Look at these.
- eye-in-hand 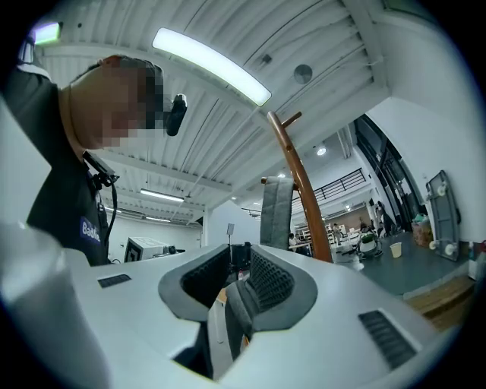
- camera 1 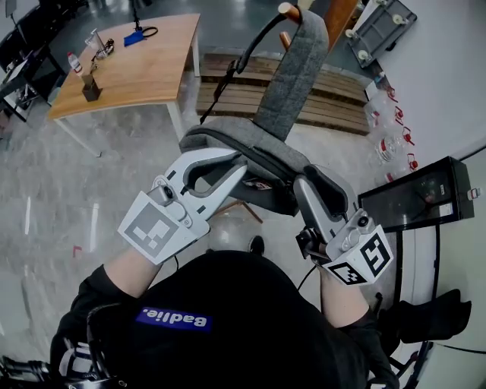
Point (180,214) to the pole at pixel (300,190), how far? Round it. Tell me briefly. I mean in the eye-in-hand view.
Estimated: 438 centimeters.
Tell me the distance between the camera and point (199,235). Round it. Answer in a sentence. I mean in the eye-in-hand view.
It's about 454 centimeters away.
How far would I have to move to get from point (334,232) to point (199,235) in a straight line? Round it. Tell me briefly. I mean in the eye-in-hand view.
Close to 704 centimeters.
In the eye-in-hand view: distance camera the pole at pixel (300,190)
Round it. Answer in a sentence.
The camera is 23 centimeters from the pole at pixel (300,190).
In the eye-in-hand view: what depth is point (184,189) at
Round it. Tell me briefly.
Maybe 304 centimeters.
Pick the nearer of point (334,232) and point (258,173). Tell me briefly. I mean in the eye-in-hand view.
Point (258,173), it seems.
